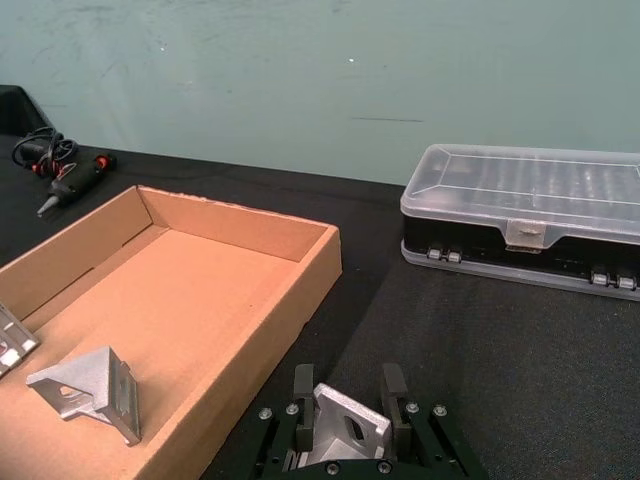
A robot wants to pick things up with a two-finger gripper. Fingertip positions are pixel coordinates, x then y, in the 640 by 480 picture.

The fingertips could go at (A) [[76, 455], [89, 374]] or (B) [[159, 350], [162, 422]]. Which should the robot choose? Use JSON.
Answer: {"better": "A", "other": "slips"}

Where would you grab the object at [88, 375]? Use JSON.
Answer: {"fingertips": [[69, 441], [158, 365]]}

